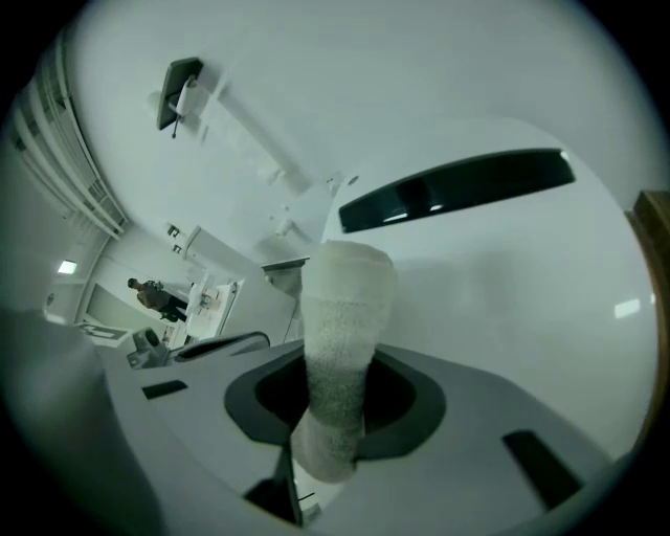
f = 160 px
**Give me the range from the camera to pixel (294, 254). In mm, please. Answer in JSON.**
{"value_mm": 1069}

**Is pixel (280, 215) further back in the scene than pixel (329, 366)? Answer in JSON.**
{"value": true}

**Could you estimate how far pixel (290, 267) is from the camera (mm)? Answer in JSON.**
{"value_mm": 1290}

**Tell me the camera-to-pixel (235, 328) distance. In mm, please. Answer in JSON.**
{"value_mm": 657}

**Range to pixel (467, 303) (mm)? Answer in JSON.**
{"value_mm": 104}

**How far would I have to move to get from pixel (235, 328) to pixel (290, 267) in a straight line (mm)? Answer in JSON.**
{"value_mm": 702}

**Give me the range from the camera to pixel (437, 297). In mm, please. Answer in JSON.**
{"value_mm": 120}

